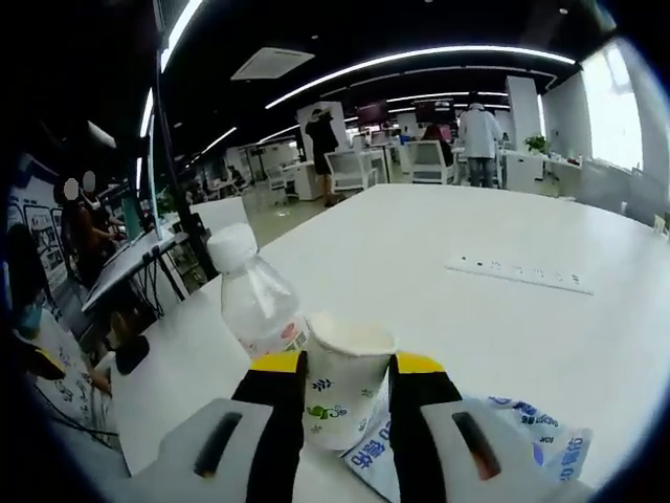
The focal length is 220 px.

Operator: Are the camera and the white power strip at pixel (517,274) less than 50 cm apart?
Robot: Yep
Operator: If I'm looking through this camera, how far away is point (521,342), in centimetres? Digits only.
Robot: 18.0
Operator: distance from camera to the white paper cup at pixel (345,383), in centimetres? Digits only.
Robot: 9.6
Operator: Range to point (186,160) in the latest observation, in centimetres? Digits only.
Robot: 419.1
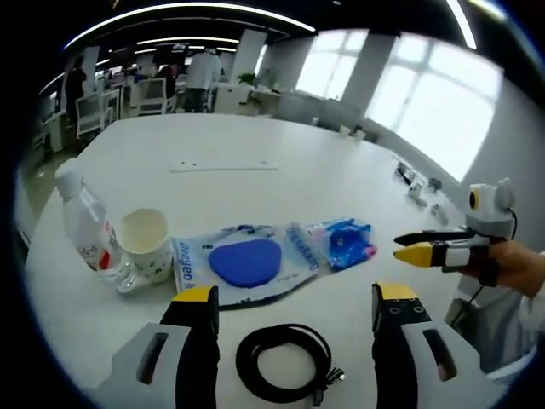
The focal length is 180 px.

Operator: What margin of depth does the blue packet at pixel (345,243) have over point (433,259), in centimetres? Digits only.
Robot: 18.2
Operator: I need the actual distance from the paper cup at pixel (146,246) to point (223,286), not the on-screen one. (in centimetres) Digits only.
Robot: 11.1
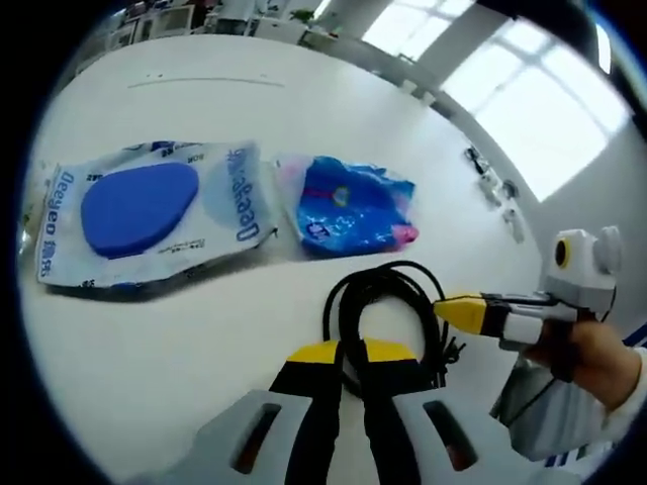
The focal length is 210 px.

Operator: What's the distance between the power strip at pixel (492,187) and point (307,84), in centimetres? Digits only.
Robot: 63.5
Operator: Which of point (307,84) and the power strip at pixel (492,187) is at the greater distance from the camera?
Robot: power strip at pixel (492,187)
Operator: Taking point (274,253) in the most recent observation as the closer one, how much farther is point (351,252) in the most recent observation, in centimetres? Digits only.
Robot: 3.0
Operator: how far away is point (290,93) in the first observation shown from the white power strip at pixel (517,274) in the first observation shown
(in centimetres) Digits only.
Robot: 506.9
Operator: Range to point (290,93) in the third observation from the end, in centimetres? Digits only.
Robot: 367.9
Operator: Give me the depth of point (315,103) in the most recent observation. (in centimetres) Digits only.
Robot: 29.1
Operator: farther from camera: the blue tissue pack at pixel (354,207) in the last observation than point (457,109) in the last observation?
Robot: Nope
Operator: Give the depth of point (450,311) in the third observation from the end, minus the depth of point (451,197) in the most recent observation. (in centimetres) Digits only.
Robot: -10.7
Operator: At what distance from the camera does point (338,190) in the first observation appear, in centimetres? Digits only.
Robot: 272.6
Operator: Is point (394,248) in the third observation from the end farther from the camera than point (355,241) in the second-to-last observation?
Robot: Yep
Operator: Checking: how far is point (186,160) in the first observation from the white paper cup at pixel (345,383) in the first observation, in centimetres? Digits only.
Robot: 625.0
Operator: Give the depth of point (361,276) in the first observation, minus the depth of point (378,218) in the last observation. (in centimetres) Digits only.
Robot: 16.8
